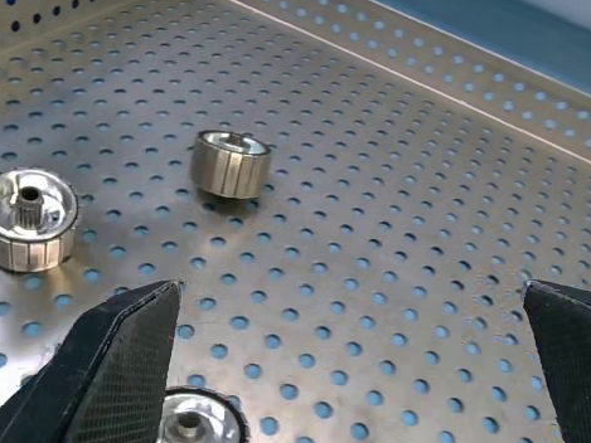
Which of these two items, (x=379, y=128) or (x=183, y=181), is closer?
(x=183, y=181)

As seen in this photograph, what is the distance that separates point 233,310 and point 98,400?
14.2 cm

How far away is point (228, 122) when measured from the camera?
28.8cm

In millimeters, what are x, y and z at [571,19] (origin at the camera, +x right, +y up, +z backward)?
(285, 209, -520)

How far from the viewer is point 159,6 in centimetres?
36.3

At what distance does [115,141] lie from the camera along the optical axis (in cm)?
25.6

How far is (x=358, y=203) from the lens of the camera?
266mm

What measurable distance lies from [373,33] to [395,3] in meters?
0.11

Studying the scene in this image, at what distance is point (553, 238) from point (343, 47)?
20.5cm

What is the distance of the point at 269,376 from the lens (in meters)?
0.19

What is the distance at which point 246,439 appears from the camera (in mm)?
143

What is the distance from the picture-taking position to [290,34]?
0.38 m

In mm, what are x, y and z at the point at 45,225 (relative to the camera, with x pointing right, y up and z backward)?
(-94, -2, -185)

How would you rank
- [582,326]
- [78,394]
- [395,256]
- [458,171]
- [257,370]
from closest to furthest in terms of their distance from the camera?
[78,394]
[582,326]
[257,370]
[395,256]
[458,171]

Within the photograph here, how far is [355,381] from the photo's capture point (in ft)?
0.64

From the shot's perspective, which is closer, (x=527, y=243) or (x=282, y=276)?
(x=282, y=276)

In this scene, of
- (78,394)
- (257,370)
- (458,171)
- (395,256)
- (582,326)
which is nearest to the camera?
(78,394)

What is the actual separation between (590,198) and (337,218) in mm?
183

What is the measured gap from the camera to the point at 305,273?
226 mm

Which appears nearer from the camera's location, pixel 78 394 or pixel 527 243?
pixel 78 394

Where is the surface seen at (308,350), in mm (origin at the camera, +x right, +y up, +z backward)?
(5, -52, -200)

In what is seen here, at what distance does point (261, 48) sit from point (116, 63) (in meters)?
0.10

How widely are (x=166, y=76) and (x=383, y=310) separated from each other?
0.633 ft
